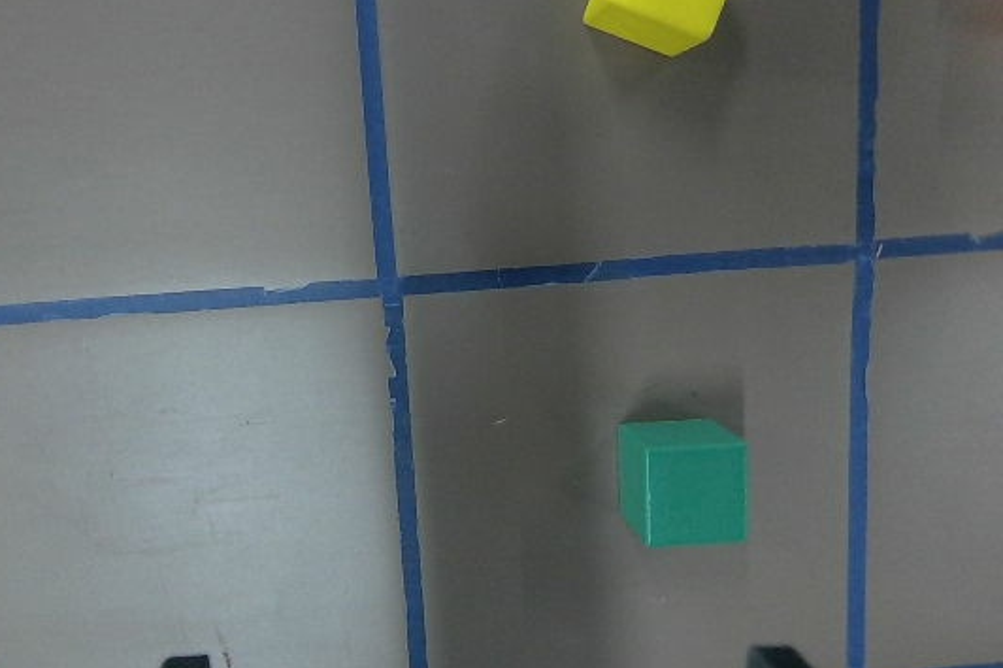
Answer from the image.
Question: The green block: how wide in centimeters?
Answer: Approximately 6.0 cm

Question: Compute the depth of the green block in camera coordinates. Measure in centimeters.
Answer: Approximately 41.1 cm

